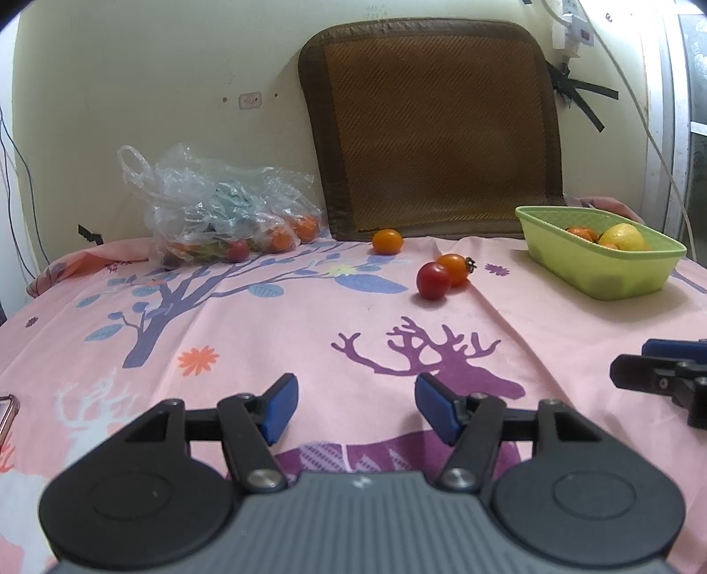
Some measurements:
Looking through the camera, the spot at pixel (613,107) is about 0.385 m away.
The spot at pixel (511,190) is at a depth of 0.443 m.
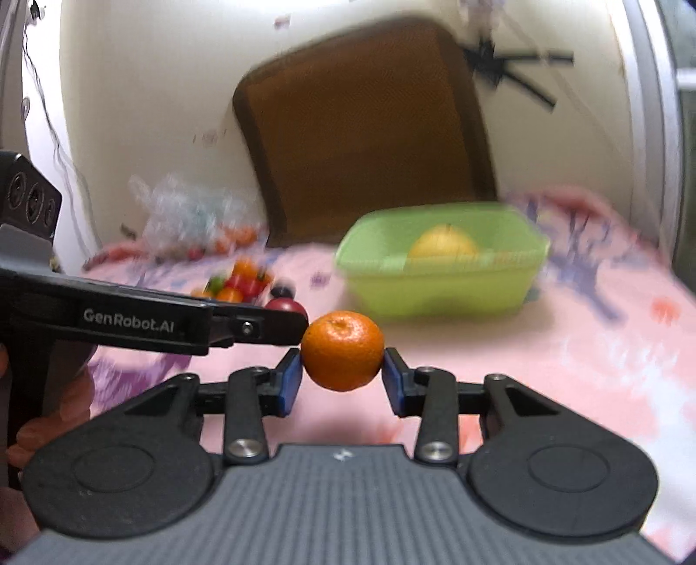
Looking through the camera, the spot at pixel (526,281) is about 0.204 m away.
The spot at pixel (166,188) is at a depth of 0.567 m.
